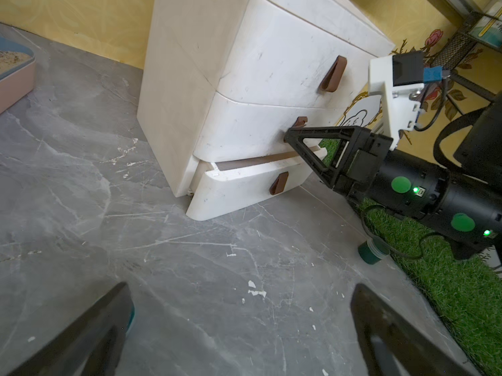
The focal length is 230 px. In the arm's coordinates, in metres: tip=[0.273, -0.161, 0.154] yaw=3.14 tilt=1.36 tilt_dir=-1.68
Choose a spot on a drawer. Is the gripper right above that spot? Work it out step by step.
Drawer: pixel (232, 184)
Where the gripper would land: (158, 370)
Gap right in the image ≈ 0.033 m
Gap up in the image ≈ 0.153 m
Image right, in the arm's axes = (cos(yaw), sin(yaw)) = (cos(3.14), sin(3.14)) = (-1.000, 0.002)
Image up, in the arm's axes = (-sin(yaw), cos(yaw)) = (-0.002, -1.000)
Move = gap right · image right + gap up · image up = 0.033 · (-1.000, 0.002) + 0.153 · (-0.002, -1.000) = (-0.033, -0.153) m
Target = tip + move = (0.273, -0.161) + (-0.033, -0.153) = (0.240, -0.314) m
Distance to move = √((-0.033)² + (-0.153)²) = 0.157 m
Lined up (within 0.02 m)? 0.157 ≥ 0.02, so no
